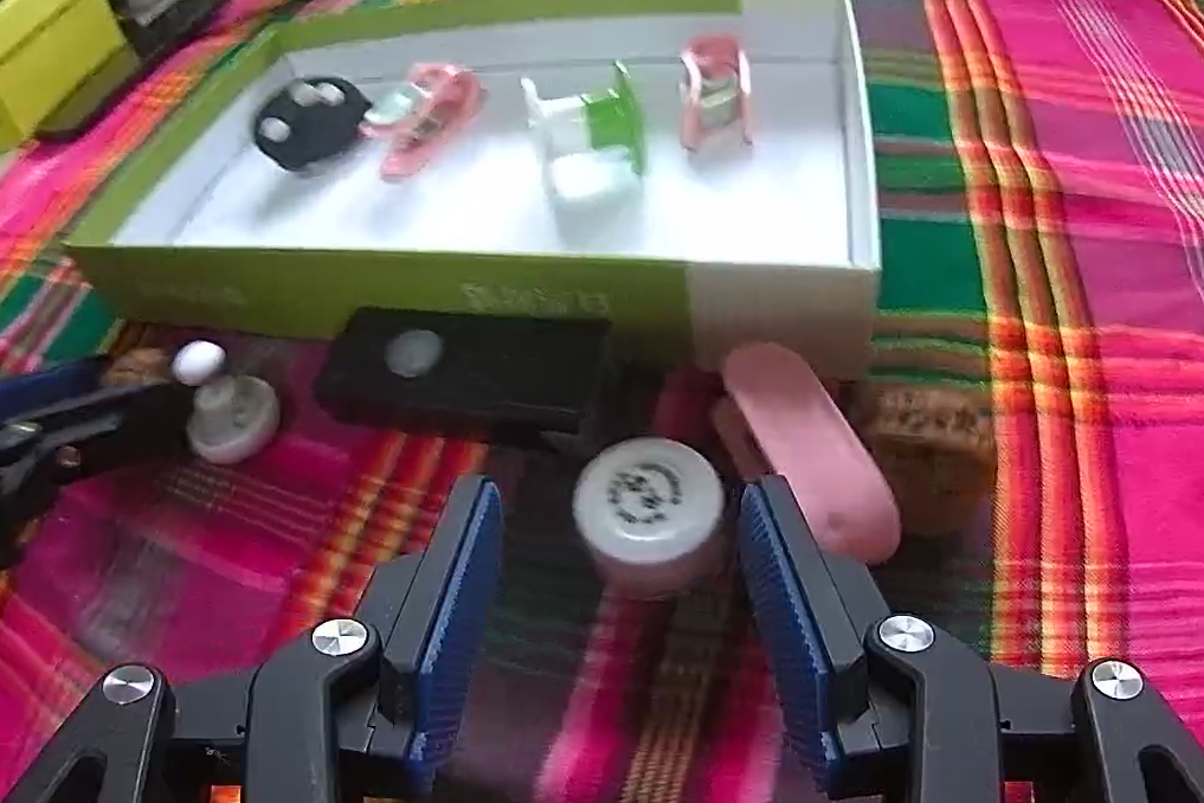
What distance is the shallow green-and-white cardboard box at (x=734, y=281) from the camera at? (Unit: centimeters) Somewhere near 14.0 centimeters.
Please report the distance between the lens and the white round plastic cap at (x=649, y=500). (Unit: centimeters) Around 12.7 centimeters.
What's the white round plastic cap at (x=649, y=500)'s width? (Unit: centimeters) About 2.6 centimeters across.
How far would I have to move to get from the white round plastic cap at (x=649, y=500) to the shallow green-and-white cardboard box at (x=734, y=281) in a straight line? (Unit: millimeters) approx 45 millimeters
